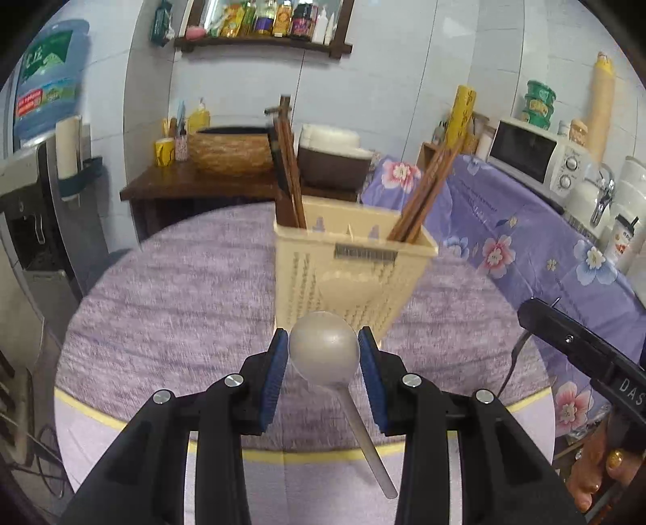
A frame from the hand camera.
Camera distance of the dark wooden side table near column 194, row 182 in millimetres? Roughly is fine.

654 mm

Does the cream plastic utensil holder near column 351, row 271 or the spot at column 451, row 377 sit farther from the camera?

the spot at column 451, row 377

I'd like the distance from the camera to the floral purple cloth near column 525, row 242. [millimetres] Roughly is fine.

581 mm

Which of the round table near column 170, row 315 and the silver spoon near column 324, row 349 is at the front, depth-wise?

the silver spoon

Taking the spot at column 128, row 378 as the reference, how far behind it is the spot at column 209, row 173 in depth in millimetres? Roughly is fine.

511 mm

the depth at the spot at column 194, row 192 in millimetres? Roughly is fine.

645 mm

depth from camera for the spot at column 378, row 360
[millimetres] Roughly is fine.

92 mm

